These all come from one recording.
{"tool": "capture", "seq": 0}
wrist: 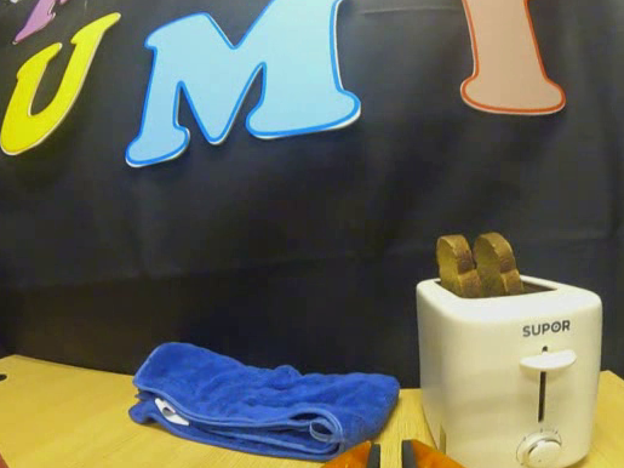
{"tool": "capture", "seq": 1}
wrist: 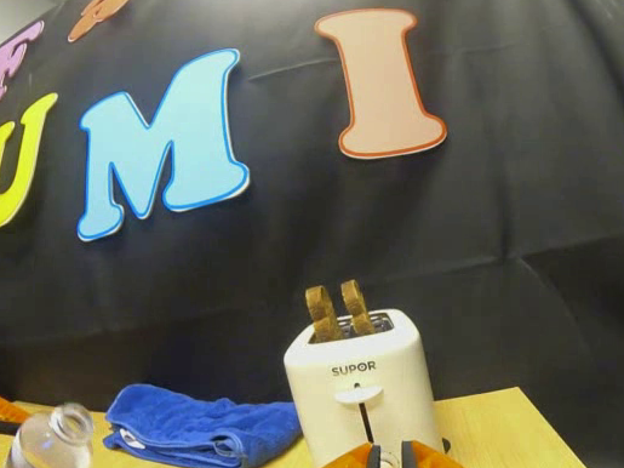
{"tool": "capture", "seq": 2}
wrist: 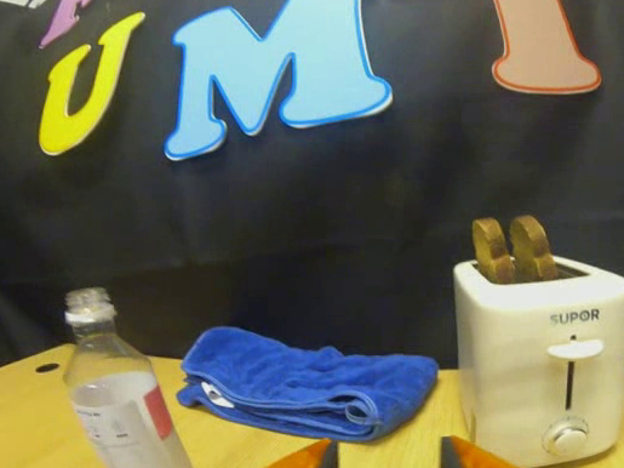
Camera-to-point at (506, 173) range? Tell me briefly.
That's 42.8 centimeters.
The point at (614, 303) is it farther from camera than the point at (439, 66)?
no
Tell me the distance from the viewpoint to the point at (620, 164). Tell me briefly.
About 37.2 centimeters.
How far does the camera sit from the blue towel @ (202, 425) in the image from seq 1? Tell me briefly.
It's 45.5 centimeters away.
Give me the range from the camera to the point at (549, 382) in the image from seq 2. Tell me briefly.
That's 19.7 centimeters.
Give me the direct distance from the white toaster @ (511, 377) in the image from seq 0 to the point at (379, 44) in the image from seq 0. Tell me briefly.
Roughly 49.3 centimeters in a straight line.
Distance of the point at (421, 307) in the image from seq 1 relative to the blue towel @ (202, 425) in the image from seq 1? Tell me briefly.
approx 36.5 centimeters
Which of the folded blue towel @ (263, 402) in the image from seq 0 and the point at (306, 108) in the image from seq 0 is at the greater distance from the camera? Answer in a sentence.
The point at (306, 108) in the image from seq 0 lies farther out.
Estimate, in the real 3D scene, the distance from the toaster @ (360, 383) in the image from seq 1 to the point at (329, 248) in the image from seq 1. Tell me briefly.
Around 29.1 centimeters.
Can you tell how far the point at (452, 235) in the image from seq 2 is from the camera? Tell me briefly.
Its depth is about 45.1 centimeters.
